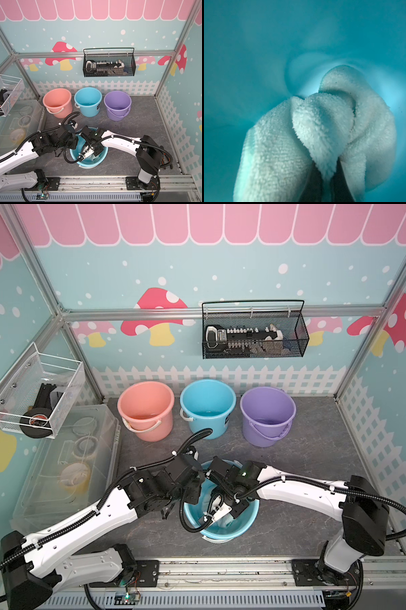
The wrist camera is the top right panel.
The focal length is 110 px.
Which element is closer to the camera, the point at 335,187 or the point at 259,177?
the point at 335,187

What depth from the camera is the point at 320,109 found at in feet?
0.276

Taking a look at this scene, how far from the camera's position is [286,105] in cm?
10.1

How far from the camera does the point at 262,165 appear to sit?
82 mm

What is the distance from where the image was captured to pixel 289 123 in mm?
95

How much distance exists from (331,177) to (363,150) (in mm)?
37

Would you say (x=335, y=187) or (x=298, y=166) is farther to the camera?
(x=298, y=166)

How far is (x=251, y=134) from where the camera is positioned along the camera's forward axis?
0.099 meters

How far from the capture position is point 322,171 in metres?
0.072

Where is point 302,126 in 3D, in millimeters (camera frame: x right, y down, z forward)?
(-1, 17, 84)

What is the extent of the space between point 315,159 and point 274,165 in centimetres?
2.7

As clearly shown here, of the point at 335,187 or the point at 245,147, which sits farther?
the point at 245,147

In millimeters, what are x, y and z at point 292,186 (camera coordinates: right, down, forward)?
(-7, 50, 74)

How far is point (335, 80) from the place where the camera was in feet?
0.289

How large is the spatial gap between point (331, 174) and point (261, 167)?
46mm

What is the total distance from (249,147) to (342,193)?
7.2 centimetres

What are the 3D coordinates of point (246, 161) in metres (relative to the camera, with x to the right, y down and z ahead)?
(-0.041, 0.040, 0.091)

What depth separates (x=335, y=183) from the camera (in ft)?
0.200

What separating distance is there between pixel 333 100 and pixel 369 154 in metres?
0.057

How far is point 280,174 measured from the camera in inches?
3.05

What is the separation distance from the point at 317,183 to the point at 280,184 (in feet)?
0.084
